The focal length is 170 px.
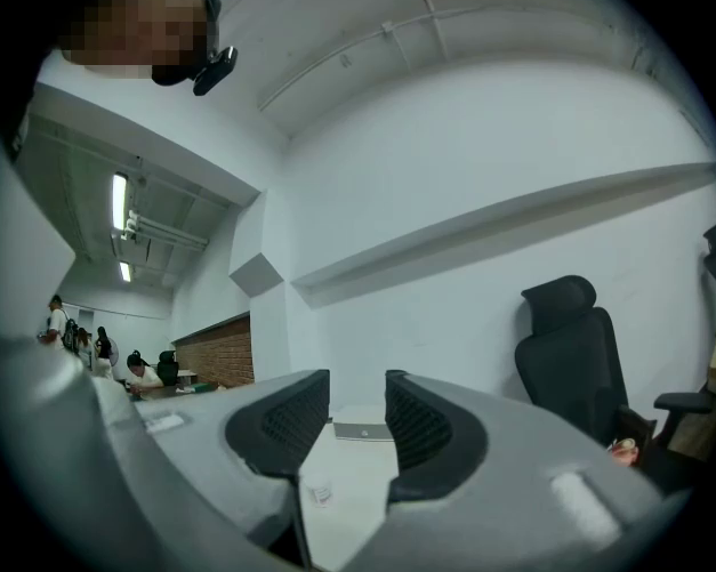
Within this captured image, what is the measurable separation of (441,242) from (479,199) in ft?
0.844

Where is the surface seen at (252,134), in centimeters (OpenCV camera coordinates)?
(-89.1, -128.7, 102.9)

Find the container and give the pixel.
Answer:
(321, 492)

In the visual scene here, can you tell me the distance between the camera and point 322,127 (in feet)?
3.992

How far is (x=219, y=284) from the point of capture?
5.435 feet

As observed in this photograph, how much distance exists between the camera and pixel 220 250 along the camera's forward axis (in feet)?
6.070

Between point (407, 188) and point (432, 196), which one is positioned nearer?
point (432, 196)

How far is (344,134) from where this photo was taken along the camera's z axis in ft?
3.373

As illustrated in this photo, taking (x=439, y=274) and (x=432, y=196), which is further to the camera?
(x=439, y=274)

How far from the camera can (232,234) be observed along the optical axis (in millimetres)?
1748

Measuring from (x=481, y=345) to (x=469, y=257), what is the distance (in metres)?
0.377

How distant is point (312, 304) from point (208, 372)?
7.541 ft

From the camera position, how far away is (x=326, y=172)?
3.313 ft

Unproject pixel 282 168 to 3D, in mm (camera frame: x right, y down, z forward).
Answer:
(-678, -1058, 1295)

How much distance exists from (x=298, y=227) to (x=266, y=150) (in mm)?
925

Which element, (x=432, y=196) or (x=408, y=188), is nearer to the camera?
(x=432, y=196)

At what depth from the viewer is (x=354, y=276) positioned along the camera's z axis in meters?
0.949

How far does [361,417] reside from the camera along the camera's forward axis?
552mm
